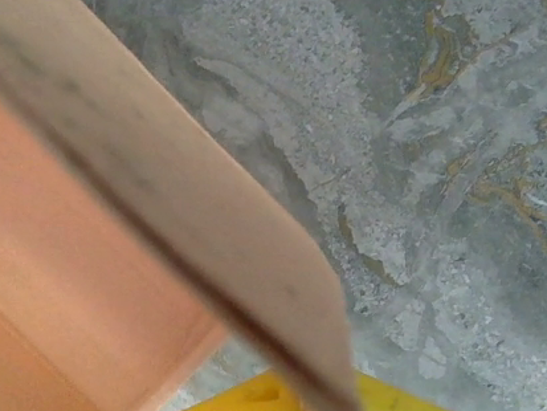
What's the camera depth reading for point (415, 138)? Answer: about 7.8 inches
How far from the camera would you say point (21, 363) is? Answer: about 8.1 inches
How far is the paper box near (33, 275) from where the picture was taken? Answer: about 8.2 inches
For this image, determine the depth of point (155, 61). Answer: about 8.1 inches
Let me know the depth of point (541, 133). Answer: about 7.7 inches
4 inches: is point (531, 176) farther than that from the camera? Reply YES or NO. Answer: YES
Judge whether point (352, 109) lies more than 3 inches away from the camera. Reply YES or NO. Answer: YES
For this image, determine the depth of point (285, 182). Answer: about 8.0 inches
